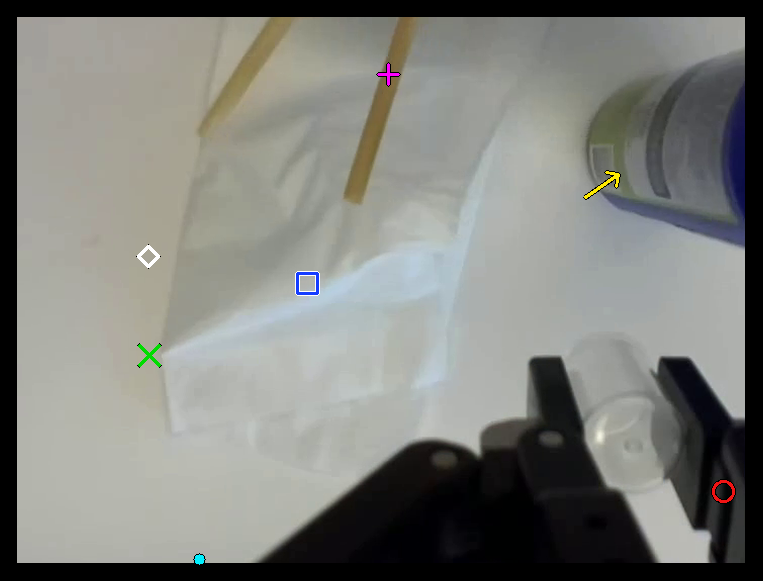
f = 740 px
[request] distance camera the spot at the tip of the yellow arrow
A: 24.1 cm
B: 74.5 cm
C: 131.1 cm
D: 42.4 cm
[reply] A
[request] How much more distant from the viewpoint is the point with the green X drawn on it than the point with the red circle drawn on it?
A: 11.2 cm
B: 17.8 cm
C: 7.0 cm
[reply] B
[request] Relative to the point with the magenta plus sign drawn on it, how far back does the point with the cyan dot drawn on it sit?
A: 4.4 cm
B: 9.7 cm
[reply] A
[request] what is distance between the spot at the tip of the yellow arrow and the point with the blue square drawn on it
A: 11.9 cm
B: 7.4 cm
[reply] A
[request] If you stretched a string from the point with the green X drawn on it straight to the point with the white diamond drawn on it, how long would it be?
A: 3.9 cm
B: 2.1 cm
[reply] A
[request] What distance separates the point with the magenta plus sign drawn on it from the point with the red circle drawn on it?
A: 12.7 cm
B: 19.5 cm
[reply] B
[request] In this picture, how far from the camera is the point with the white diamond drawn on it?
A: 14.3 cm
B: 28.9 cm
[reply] B
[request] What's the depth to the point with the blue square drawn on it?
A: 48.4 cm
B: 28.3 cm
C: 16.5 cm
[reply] B
